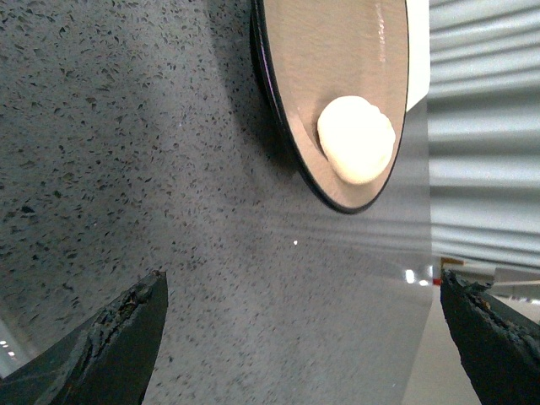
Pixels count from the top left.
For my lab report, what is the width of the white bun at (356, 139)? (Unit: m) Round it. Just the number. 0.05
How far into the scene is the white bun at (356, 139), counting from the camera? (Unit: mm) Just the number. 198
